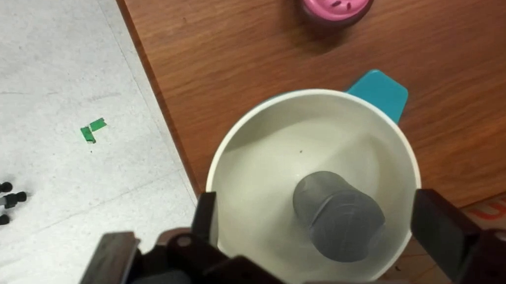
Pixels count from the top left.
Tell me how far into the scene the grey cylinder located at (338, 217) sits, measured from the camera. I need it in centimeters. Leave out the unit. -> 20.0
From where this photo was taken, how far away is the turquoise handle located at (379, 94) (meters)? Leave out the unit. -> 0.200
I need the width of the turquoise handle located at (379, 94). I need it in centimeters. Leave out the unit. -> 1.7
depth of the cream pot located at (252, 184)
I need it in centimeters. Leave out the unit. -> 25.6
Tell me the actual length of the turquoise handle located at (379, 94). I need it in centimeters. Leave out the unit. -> 3.0
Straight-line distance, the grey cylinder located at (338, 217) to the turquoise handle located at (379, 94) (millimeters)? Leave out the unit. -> 72
